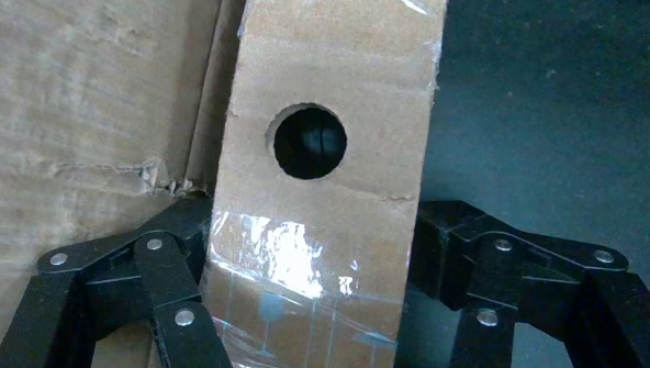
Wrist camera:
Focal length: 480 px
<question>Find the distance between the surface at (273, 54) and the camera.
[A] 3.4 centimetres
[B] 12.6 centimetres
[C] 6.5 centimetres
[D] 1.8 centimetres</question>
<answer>[B] 12.6 centimetres</answer>
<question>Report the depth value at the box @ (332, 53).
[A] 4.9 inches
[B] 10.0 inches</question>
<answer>[A] 4.9 inches</answer>
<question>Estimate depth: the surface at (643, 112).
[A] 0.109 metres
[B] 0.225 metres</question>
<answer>[B] 0.225 metres</answer>
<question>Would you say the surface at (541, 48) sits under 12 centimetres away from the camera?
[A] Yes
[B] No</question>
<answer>[B] No</answer>
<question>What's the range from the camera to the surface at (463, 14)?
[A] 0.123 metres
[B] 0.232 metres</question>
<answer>[B] 0.232 metres</answer>
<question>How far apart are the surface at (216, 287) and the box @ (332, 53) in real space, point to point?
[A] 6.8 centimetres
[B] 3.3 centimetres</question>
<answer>[A] 6.8 centimetres</answer>
